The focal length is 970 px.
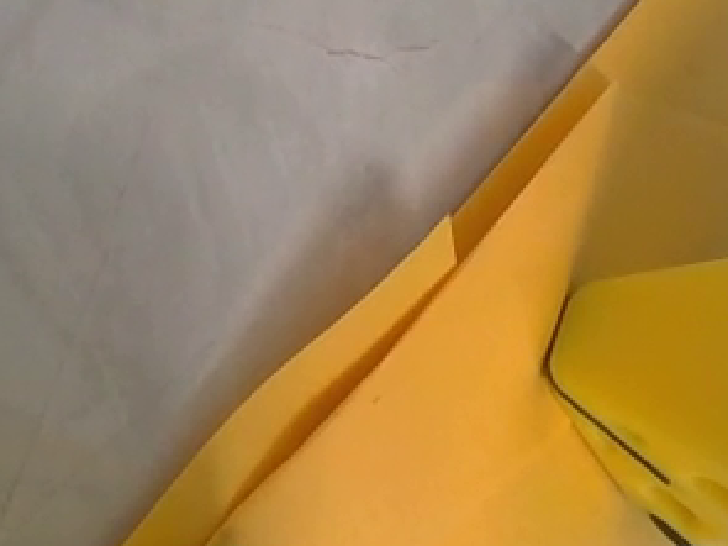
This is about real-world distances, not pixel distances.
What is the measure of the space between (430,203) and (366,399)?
24 mm

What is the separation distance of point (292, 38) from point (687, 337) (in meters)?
0.065

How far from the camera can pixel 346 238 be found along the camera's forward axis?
0.106 metres

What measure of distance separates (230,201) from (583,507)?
0.090 metres

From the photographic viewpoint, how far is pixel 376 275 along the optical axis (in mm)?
110

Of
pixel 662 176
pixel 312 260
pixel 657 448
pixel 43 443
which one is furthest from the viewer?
pixel 662 176

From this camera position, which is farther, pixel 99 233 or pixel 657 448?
pixel 657 448

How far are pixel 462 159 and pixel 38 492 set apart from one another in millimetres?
65

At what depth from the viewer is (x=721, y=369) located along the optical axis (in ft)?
0.403

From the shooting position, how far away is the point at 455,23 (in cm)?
11.5

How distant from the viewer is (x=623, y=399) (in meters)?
0.129

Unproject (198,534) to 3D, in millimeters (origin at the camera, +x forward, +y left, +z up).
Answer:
(94, 16, -25)

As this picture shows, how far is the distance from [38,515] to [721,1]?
14.3cm

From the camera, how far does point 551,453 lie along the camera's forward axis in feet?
0.477

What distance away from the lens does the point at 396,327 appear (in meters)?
0.113

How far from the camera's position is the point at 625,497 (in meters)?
0.168

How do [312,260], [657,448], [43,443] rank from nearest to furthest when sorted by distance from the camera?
[43,443] < [312,260] < [657,448]

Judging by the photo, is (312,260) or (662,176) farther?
(662,176)

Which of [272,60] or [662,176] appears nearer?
[272,60]

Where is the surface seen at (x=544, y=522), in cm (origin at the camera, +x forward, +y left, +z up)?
(14.7, -2.6, -3.6)

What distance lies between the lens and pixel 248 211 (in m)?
0.094

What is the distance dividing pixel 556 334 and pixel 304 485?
0.052m

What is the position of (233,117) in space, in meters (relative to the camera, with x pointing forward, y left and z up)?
(0.090, 0.012, 0.015)
